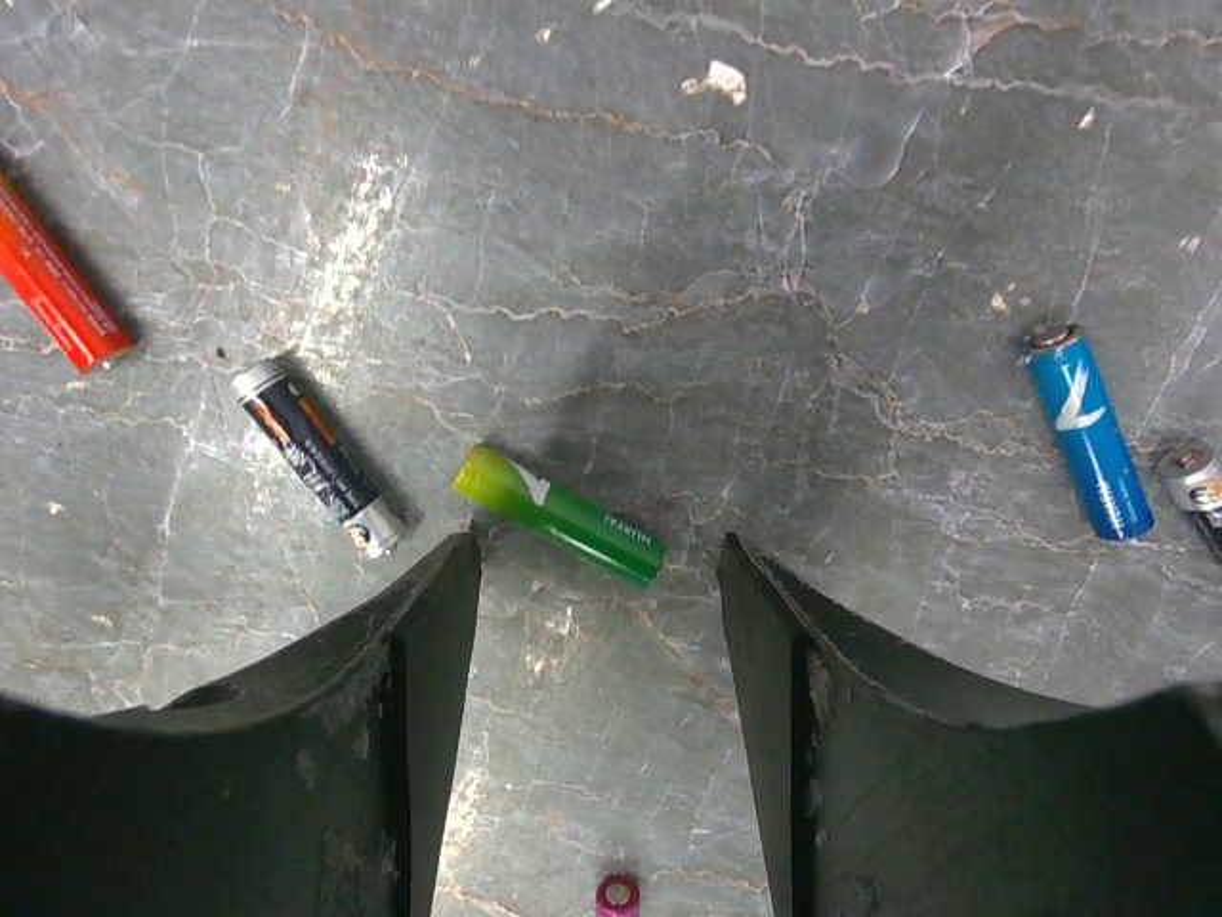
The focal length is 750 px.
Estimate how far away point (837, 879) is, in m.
0.078
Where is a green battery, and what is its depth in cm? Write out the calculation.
Pixel: (493, 482)
Opposite edges: (462, 465), (660, 569)
Size in the image = sqrt((660 - 462)**2 + (569 - 465)**2) = 224 px
True size ~ 4.2 cm
Depth = focal length * true size / size in the image = 750 * 4.2 / 224 = 14.1 cm
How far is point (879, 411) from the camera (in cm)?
14.3
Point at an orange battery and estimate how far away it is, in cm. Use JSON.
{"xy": [41, 272], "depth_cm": 13.0}
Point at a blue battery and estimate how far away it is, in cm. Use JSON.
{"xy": [1062, 363], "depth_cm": 13.1}
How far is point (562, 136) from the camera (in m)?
0.130
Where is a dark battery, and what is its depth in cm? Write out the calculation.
Pixel: (273, 400)
Opposite edges: (249, 369), (393, 549)
Size in the image = sqrt((393 - 249)**2 + (549 - 369)**2) = 231 px
True size ~ 4.2 cm
Depth = focal length * true size / size in the image = 750 * 4.2 / 231 = 13.6 cm
